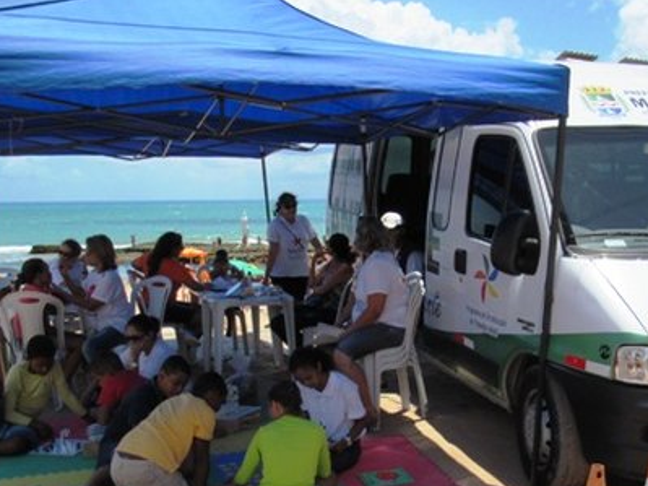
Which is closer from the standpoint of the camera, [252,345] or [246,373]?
[246,373]

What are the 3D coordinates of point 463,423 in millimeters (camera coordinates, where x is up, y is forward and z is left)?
(-1418, 6157, -1098)

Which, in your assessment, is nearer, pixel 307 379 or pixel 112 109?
pixel 307 379

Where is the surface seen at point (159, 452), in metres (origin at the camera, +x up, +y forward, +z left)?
(-1.12, 4.26, 0.87)

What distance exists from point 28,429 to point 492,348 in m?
3.30

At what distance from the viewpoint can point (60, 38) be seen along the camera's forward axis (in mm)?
4050

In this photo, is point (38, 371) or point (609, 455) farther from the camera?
point (38, 371)

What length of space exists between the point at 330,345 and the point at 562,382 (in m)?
2.44

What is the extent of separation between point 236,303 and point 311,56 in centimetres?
325

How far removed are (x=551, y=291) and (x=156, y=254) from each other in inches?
184

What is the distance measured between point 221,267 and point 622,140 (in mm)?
5067

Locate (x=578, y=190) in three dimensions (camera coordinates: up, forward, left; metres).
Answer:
(0.31, 4.72, -1.53)

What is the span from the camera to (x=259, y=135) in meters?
8.36

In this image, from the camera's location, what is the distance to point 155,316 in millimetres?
7688

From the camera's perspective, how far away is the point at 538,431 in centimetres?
446

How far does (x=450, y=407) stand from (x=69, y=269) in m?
4.13

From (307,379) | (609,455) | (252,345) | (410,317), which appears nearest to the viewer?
(609,455)

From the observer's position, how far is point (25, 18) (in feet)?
14.9

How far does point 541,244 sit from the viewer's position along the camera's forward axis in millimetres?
4656

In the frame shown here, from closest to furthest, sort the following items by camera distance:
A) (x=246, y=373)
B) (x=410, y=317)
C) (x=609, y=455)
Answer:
1. (x=609, y=455)
2. (x=410, y=317)
3. (x=246, y=373)

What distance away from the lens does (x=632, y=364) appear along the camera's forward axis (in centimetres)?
388

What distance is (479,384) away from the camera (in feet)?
18.1

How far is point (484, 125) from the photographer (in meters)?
5.69
